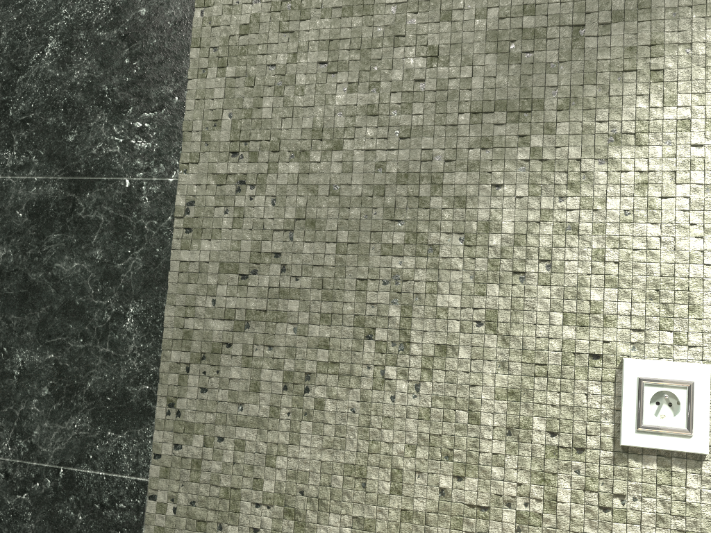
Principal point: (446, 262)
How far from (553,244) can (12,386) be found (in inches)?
42.0

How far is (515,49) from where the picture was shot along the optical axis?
3.33 ft

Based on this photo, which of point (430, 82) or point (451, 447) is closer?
point (451, 447)

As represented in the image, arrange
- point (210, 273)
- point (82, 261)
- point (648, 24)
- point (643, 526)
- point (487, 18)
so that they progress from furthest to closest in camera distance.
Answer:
point (82, 261)
point (210, 273)
point (487, 18)
point (648, 24)
point (643, 526)

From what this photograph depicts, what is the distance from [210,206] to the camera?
3.66 feet

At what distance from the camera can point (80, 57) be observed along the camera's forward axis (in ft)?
4.00

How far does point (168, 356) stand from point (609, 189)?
83 centimetres

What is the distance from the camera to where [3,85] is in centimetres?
126

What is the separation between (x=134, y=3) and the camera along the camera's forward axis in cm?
120

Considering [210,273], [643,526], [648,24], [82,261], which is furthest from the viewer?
[82,261]

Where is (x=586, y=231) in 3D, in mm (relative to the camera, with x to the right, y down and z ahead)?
(220, -48, 953)

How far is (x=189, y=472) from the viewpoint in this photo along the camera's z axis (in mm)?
1064

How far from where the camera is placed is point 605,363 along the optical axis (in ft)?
3.04

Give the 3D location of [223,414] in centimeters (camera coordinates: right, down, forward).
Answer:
(-39, 27, 106)

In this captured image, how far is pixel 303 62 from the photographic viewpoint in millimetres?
1101

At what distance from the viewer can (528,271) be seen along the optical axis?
3.17 ft

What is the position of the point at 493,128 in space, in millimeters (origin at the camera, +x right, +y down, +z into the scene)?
(78, -222, 1007)

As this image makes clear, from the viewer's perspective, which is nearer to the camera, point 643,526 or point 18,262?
point 643,526

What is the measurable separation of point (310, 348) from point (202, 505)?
1.11ft

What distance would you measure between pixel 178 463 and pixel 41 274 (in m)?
0.47

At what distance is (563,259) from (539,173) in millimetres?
144

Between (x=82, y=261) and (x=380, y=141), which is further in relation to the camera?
(x=82, y=261)

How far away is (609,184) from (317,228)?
0.50m
